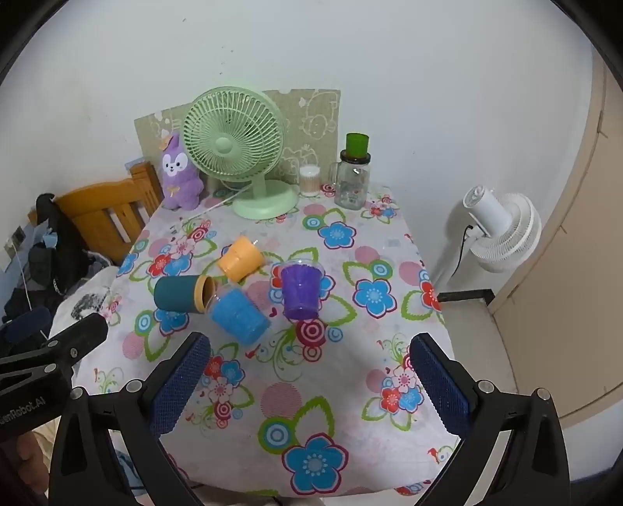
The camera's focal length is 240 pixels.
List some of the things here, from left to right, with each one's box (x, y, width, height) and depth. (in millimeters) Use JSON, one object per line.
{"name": "purple plush toy", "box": [162, 132, 42, 78], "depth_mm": 562}
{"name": "green desk fan", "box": [181, 86, 117, 134], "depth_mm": 371}
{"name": "blue plastic cup", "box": [207, 285, 63, 61], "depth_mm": 332}
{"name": "orange cup", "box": [217, 235, 47, 48], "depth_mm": 413}
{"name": "purple plastic cup", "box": [280, 260, 44, 60], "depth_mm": 367}
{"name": "cotton swab container", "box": [298, 165, 22, 32], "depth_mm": 587}
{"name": "glass mason jar mug", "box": [329, 134, 42, 76], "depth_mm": 531}
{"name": "white fan", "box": [435, 185, 107, 103], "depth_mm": 541}

